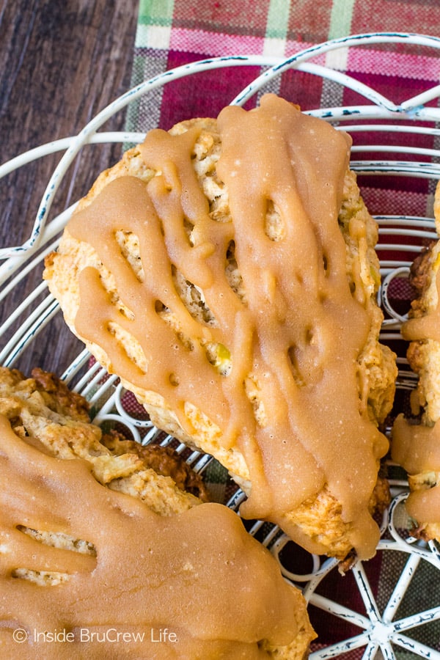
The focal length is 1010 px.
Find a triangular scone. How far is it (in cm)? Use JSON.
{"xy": [246, 311], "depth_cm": 23.2}
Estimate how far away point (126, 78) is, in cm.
30.3
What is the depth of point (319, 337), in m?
0.233
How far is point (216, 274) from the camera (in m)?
0.233
